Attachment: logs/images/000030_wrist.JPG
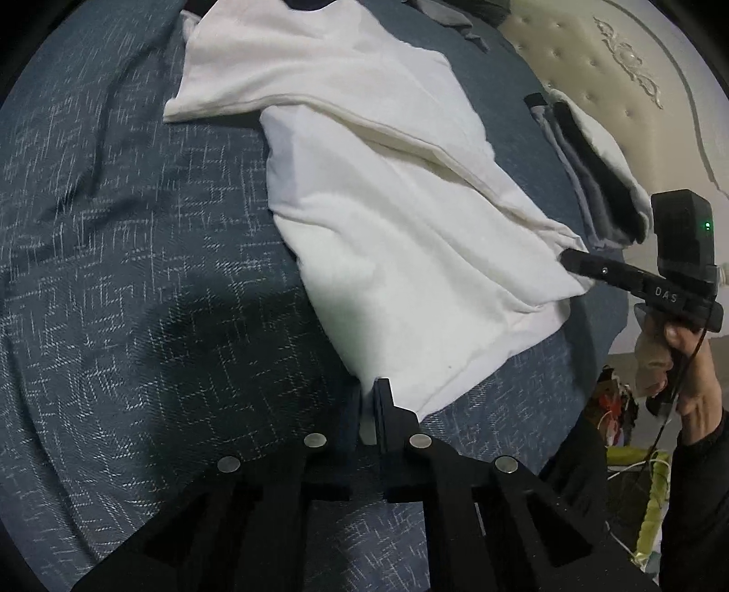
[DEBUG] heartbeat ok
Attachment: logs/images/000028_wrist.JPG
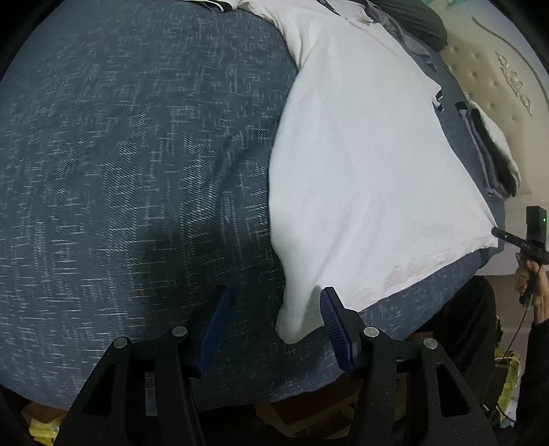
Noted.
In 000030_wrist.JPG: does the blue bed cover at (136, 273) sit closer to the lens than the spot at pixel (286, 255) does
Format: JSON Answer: {"estimate": true}
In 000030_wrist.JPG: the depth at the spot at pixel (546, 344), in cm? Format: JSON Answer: {"estimate_cm": 23.8}
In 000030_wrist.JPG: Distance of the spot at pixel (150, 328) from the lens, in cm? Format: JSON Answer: {"estimate_cm": 9.3}
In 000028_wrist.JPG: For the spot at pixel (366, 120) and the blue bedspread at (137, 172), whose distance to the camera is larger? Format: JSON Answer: {"estimate": "spot at pixel (366, 120)"}
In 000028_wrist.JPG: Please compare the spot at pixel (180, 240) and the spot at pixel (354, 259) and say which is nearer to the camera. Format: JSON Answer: {"estimate": "spot at pixel (180, 240)"}
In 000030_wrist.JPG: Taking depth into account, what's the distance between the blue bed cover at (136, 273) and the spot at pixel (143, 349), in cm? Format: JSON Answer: {"estimate_cm": 3.4}
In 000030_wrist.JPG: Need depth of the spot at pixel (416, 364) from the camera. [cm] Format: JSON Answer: {"estimate_cm": 14.2}
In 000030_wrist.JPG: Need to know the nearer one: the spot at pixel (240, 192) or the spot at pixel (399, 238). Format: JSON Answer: {"estimate": "spot at pixel (240, 192)"}
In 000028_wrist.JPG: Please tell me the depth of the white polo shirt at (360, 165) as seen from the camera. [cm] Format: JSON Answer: {"estimate_cm": 17.5}
